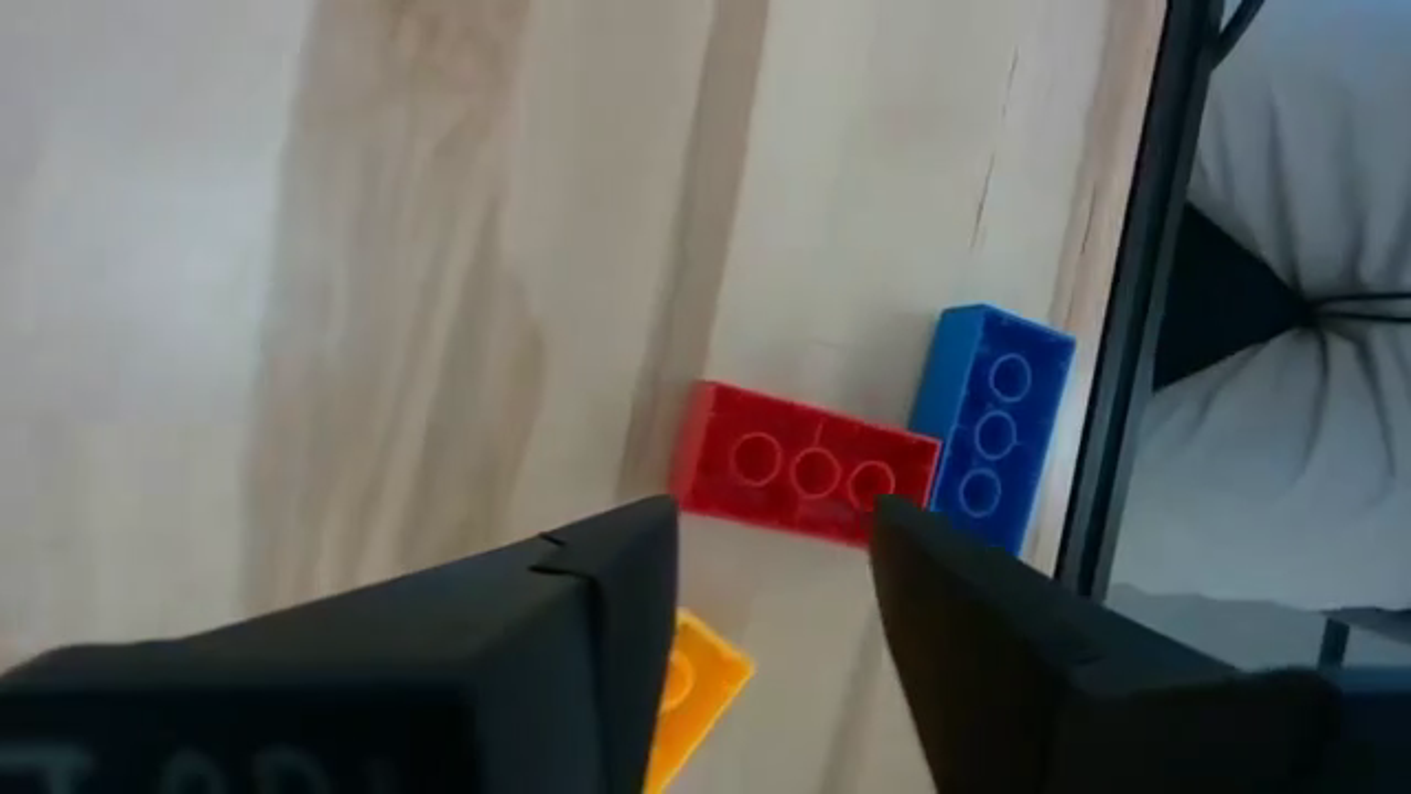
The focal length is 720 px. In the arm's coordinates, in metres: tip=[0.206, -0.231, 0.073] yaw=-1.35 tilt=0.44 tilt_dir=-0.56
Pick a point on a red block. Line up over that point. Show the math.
Red block: at (785, 466)
Spot straight below the gripper: (655, 464)
Error right in the picture ≈ 0.029 m
Error up in the picture ≈ 0.001 m
Picture right, in the arm's axes = (cos(yaw), sin(yaw)) = (cos(-1.35), sin(-1.35)) = (0.219, -0.976)
Picture up, in the arm's axes = (-sin(yaw), cos(yaw)) = (0.976, 0.219)
Move = error right × picture right + error up × picture up = 0.029 × (0.219, -0.976) + 0.001 × (0.976, 0.219) = (0.007, -0.028) m
Goal = tip + move = (0.206, -0.231) + (0.007, -0.028) = (0.213, -0.259) m
Distance to move = √(0.007² + (-0.028)²) = 0.029 m
Already lined up (within 0.02 m)? 0.029 ≥ 0.02, so no
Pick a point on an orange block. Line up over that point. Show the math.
Orange block: at (708, 669)
Spot straight below the gripper: (655, 464)
Error right in the picture ≈ 0.009 m
Error up in the picture ≈ -0.049 m
Picture right, in the arm's axes = (cos(yaw), sin(yaw)) = (cos(-1.35), sin(-1.35)) = (0.219, -0.976)
Picture up, in the arm's axes = (-sin(yaw), cos(yaw)) = (0.976, 0.219)
Move = error right × picture right + error up × picture up = 0.009 × (0.219, -0.976) + (-0.049) × (0.976, 0.219) = (-0.046, -0.020) m
Goal = tip + move = (0.206, -0.231) + (-0.046, -0.020) = (0.160, -0.251) m
Distance to move = √((-0.046)² + (-0.020)²) = 0.050 m
Already lined up (within 0.02 m)? 0.050 ≥ 0.02, so no
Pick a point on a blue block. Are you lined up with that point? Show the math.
Blue block: at (997, 360)
Spot straight below the gripper: (655, 464)
Error right in the picture ≈ 0.091 m
Error up in the picture ≈ 0.028 m
Picture right, in the arm's axes = (cos(yaw), sin(yaw)) = (cos(-1.35), sin(-1.35)) = (0.219, -0.976)
Picture up, in the arm's axes = (-sin(yaw), cos(yaw)) = (0.976, 0.219)
Move = error right × picture right + error up × picture up = 0.091 × (0.219, -0.976) + 0.028 × (0.976, 0.219) = (0.047, -0.083) m
Goal = tip + move = (0.206, -0.231) + (0.047, -0.083) = (0.253, -0.314) m
Distance to move = √(0.047² + (-0.083)²) = 0.095 m
Lined up (within 0.02 m)? 0.095 ≥ 0.02, so no
